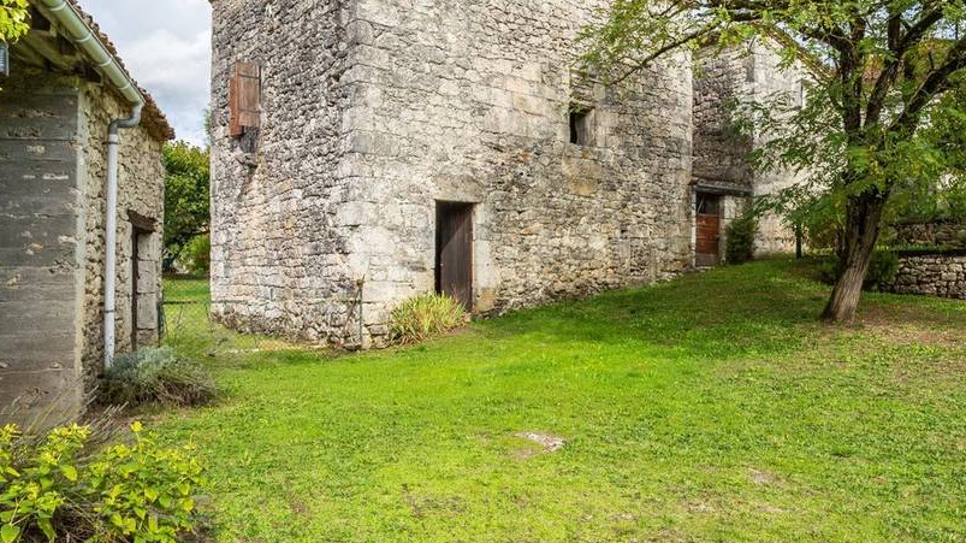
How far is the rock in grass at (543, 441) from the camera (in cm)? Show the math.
Edges: (517, 433), (559, 449)
True size ≈ 33.4 cm
Size in pixels = √((559 − 517)² + (449 − 433)²) = 45 px
Focal length ≈ 700 px
Depth = focal length × true size / size in pixels = 700 × 33.4 / 45 = 519.6 cm
